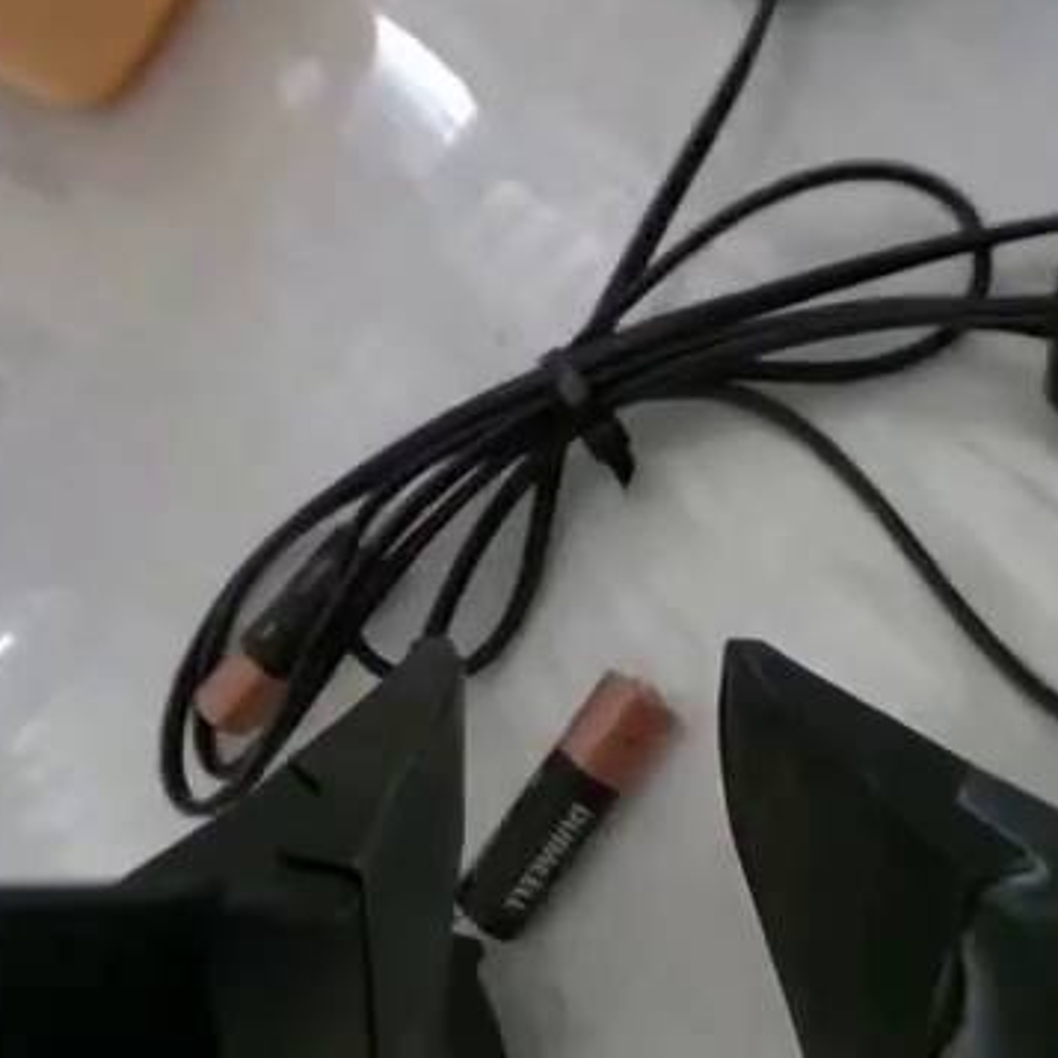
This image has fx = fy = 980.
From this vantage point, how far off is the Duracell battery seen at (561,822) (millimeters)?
The distance between the lens and the Duracell battery seen at (561,822) is 168 mm.
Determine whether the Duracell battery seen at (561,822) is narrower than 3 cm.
yes
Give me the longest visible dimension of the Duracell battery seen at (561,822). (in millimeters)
Lengthwise, the Duracell battery seen at (561,822) comes in at around 52 mm.
